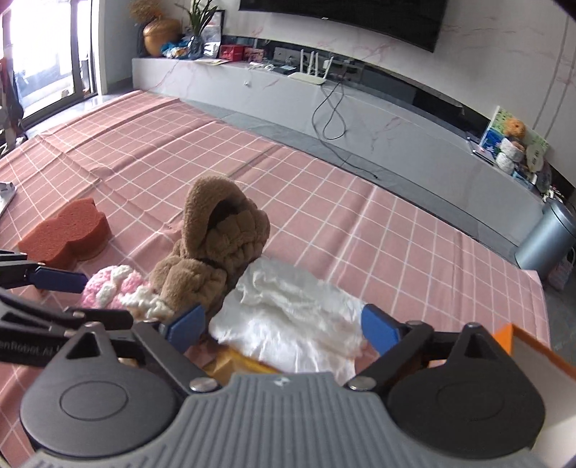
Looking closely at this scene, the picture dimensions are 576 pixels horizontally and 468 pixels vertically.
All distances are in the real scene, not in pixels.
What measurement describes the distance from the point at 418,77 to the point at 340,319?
1511 mm

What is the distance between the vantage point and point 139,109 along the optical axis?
0.533 meters

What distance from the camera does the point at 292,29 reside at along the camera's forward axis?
1281 millimetres

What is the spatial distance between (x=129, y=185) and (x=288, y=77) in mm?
1261

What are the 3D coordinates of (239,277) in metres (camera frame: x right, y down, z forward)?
(-0.037, 0.029, 0.220)

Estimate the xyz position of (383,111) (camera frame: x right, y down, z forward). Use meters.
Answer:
(0.482, -0.639, 1.141)

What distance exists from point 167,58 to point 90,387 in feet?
7.332

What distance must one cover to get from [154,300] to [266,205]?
20.6 cm

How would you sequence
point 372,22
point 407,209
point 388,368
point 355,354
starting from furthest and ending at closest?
point 372,22 → point 407,209 → point 355,354 → point 388,368

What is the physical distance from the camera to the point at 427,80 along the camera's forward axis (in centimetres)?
111.0

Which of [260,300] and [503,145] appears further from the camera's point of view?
[503,145]

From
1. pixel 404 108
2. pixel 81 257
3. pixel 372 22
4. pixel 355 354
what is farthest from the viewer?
pixel 404 108

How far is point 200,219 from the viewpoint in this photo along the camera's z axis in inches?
7.44

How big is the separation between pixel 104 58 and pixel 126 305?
104.26 inches

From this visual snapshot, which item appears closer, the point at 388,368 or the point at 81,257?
the point at 388,368

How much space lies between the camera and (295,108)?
1.355m

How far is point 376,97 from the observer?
1.264m

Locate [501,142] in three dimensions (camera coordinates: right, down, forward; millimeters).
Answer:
(1163, -537, 1017)

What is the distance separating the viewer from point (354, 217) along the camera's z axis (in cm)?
35.1

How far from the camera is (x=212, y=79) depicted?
4.839ft

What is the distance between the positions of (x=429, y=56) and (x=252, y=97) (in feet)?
3.450

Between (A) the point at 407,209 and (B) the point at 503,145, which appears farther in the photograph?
(B) the point at 503,145

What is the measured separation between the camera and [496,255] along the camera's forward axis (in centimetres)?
35.4
